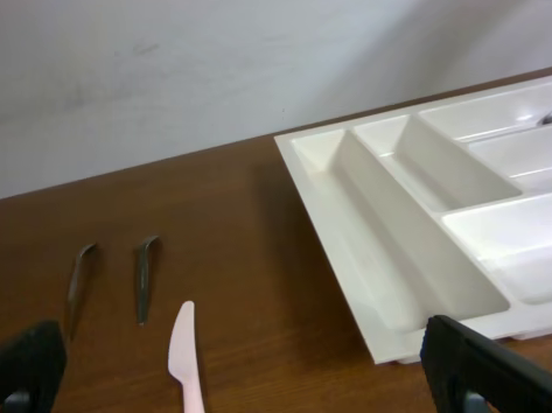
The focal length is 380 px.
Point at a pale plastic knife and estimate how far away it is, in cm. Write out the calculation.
Location: (181, 359)
Endpoints: (168, 359), (196, 356)
Span in pixels = sqrt((196 - 168)**2 + (359 - 356)**2) = 28 px
Real span ~ 2.2 cm
Depth = focal length * real span / span in pixels = 380 * 2.2 / 28 = 29.9 cm
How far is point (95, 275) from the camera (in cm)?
39.7
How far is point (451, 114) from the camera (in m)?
0.475
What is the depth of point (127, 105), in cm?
55.9
